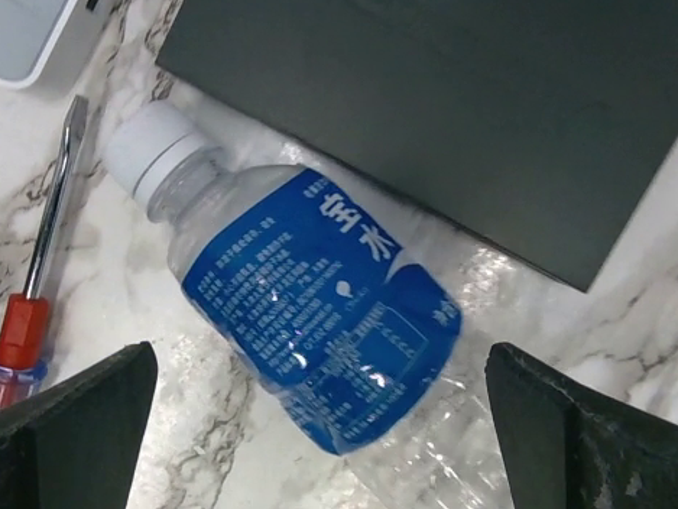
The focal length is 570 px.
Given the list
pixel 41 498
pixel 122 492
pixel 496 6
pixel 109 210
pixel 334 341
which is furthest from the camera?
pixel 109 210

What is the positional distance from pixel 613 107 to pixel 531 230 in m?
0.046

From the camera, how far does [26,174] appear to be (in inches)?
8.22

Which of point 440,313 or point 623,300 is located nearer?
point 440,313

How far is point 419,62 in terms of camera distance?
0.590ft

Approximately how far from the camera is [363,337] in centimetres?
14.8

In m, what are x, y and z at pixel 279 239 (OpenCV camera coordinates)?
(-0.016, -0.004, 0.151)

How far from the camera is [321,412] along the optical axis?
0.150 metres

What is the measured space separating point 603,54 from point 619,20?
0.011 metres

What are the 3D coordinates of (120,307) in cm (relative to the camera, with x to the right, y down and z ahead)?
(-8.2, 2.0, 21.3)

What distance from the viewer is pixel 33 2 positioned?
0.603 feet

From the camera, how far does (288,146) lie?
20.6 centimetres

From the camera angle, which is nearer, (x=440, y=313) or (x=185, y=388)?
(x=440, y=313)

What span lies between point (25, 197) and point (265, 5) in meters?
0.113

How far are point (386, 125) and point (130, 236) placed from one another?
0.102m

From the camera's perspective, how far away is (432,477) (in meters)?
0.218

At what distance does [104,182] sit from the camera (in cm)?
20.9
